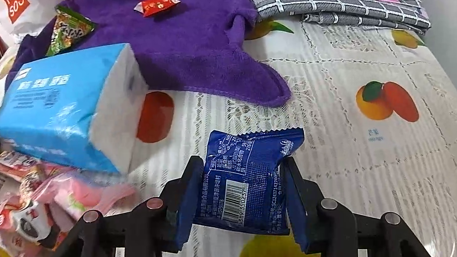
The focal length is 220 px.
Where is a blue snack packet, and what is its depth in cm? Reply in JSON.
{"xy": [242, 197], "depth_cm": 9.8}
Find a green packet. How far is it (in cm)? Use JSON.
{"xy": [72, 27], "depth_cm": 22.4}
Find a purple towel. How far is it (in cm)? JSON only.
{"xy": [193, 56], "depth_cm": 16.9}
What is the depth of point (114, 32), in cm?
25.6
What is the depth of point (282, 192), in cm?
9.9
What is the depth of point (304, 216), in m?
0.069
